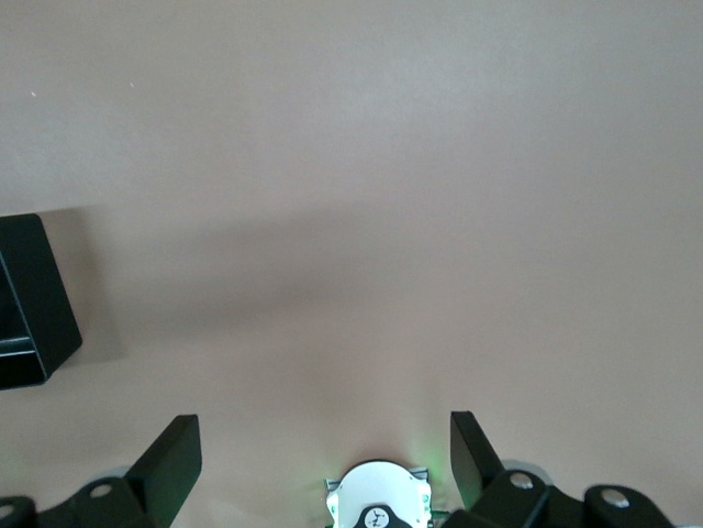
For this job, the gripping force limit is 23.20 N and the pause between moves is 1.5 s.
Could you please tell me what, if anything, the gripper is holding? Nothing that can be seen
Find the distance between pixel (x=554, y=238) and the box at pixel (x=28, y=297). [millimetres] 750 millimeters
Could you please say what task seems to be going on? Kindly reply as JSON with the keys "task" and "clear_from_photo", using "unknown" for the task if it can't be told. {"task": "unknown", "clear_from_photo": false}
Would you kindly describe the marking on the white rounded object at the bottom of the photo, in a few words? A small round black-and-white emblem
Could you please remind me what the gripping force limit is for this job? The gripping force limit is 23.20 N.
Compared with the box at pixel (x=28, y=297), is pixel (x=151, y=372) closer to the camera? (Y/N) N
